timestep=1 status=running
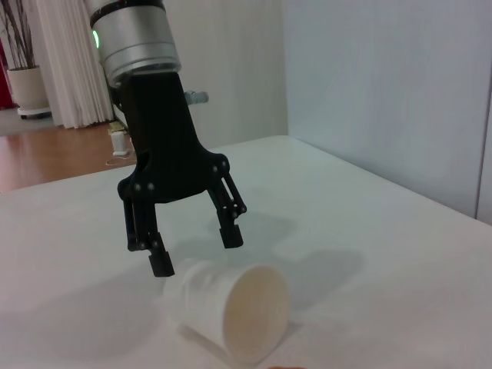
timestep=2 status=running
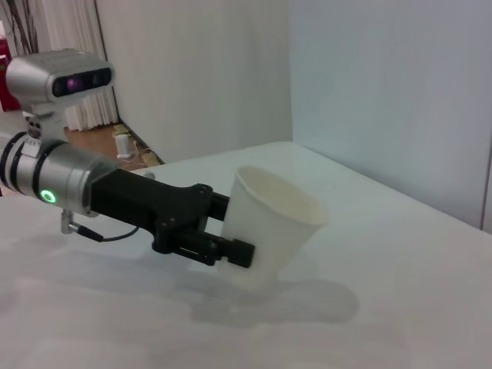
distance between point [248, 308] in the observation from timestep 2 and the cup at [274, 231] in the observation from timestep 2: 10.0 centimeters
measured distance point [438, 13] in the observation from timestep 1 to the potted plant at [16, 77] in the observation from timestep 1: 338.6 centimeters
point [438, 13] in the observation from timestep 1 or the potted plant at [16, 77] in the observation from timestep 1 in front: Point [438, 13] in the observation from timestep 1
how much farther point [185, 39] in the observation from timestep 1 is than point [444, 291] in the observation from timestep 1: 98.4 centimeters
